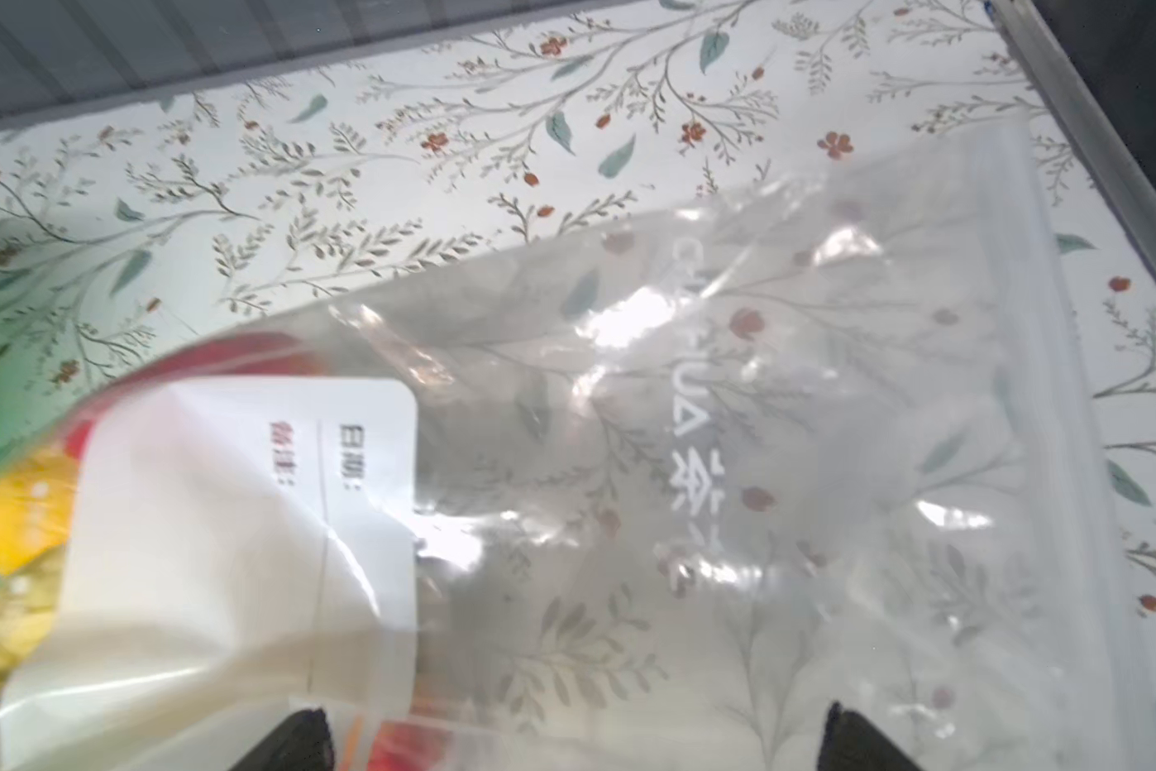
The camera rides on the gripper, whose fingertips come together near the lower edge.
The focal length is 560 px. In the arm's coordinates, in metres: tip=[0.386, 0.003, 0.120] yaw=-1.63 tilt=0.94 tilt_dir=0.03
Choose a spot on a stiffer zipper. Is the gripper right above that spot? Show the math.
Stiffer zipper: pixel (1076, 423)
Where the gripper would land: (608, 734)
Gap right in the image ~ 0.180 m
Gap up in the image ~ 0.096 m
Image right, in the arm's axes = (cos(yaw), sin(yaw)) = (cos(-1.63), sin(-1.63)) = (-0.059, -0.998)
Image up, in the arm's axes = (-sin(yaw), cos(yaw)) = (0.998, -0.059)
Move = gap right * image right + gap up * image up = 0.180 * (-0.059, -0.998) + 0.096 * (0.998, -0.059) = (0.085, -0.185) m
New position = tip + move = (0.386, 0.003) + (0.085, -0.185) = (0.471, -0.182) m
Length of the move = sqrt(0.085**2 + (-0.185)**2) = 0.204 m
Lined up (within 0.02 m)? 0.204 >= 0.02, so no
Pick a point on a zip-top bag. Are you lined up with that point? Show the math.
Zip-top bag: pixel (757, 457)
Where the gripper would land: (608, 734)
Gap right in the image ~ 0.062 m
Gap up in the image ~ 0.090 m
Image right, in the arm's axes = (cos(yaw), sin(yaw)) = (cos(-1.63), sin(-1.63)) = (-0.059, -0.998)
Image up, in the arm's axes = (-sin(yaw), cos(yaw)) = (0.998, -0.059)
Move = gap right * image right + gap up * image up = 0.062 * (-0.059, -0.998) + 0.090 * (0.998, -0.059) = (0.086, -0.067) m
New position = tip + move = (0.386, 0.003) + (0.086, -0.067) = (0.472, -0.064) m
Length of the move = sqrt(0.086**2 + (-0.067)**2) = 0.109 m
Lined up (within 0.02 m)? 0.109 >= 0.02, so no
